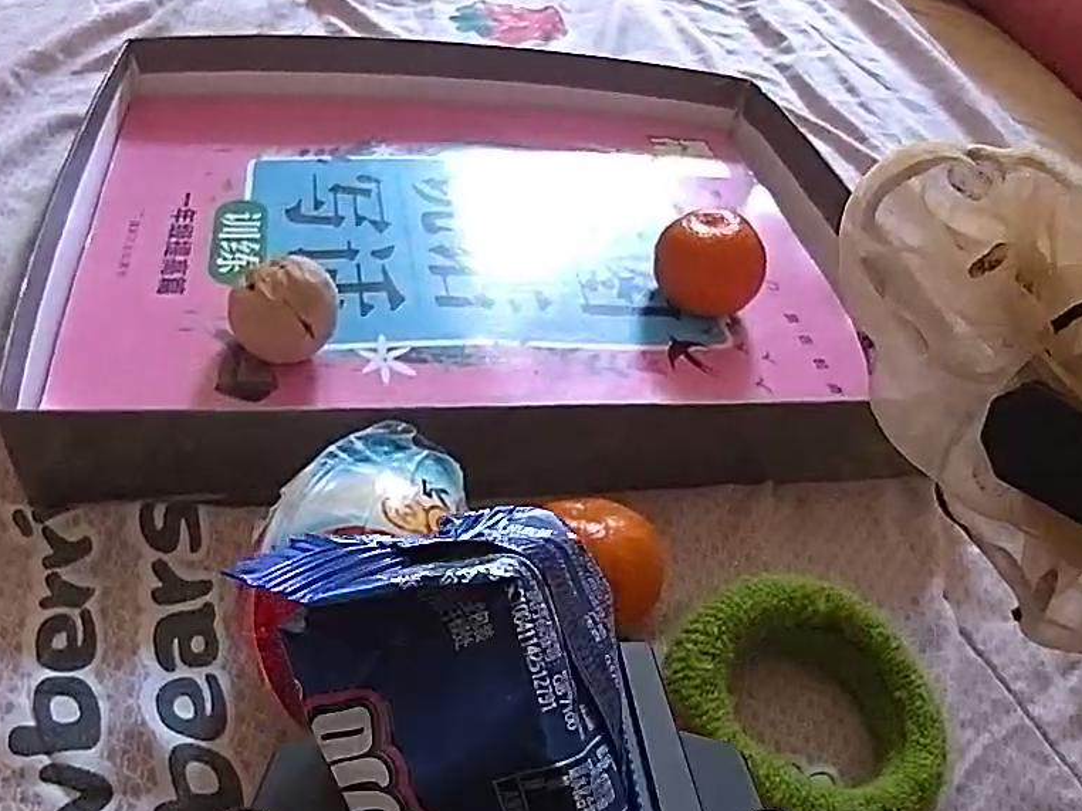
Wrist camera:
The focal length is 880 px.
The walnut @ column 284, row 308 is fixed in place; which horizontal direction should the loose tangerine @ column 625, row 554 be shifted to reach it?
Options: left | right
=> left
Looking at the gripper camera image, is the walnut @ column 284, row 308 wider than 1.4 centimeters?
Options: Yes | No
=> Yes
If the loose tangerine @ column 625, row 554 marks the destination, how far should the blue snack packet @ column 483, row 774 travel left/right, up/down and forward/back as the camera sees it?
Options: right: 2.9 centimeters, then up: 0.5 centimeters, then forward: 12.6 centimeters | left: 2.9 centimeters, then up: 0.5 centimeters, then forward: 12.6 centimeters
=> right: 2.9 centimeters, then up: 0.5 centimeters, then forward: 12.6 centimeters
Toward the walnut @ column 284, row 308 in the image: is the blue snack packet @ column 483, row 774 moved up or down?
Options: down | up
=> up
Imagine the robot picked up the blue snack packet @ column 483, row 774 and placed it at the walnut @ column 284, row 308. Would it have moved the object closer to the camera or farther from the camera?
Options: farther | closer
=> farther
